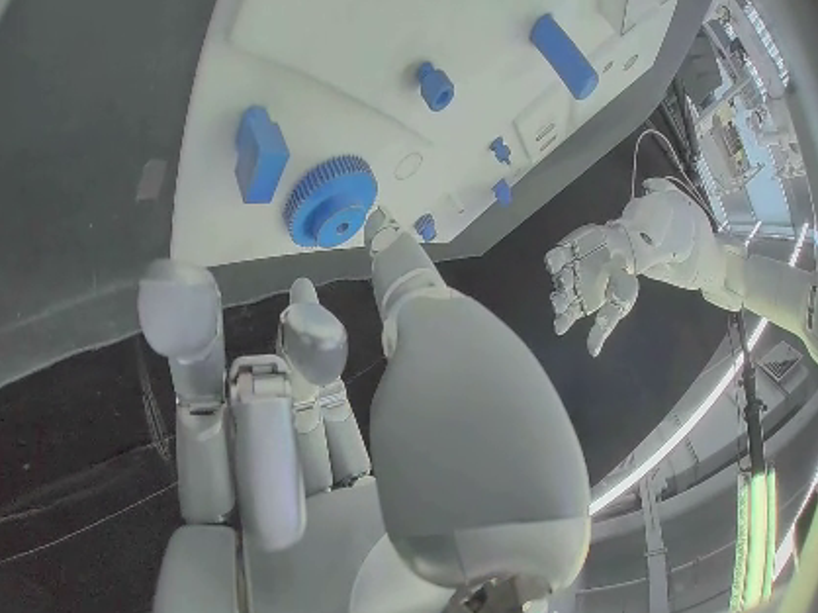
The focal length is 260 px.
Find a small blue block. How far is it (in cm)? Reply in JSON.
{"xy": [261, 153], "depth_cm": 7.5}
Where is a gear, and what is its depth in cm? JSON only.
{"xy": [329, 198], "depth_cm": 13.6}
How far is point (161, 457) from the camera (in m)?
0.472
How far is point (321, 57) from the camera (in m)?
0.077
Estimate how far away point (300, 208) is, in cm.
13.2
